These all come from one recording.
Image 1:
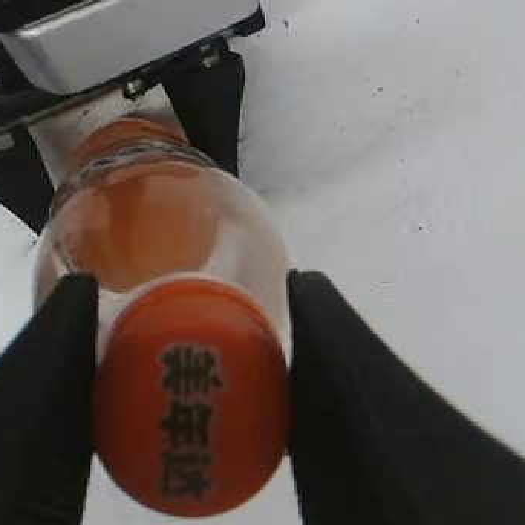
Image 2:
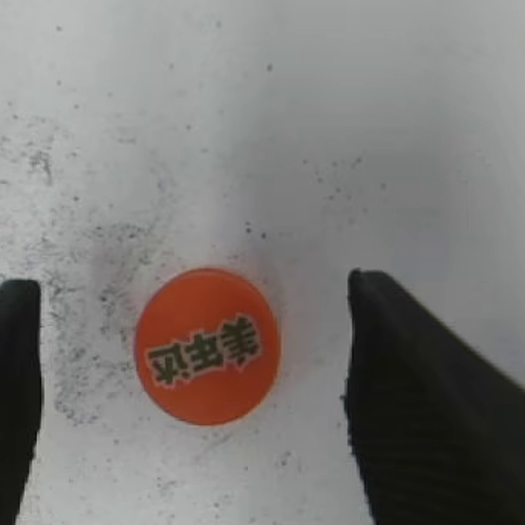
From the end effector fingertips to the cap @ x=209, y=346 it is 2 cm.
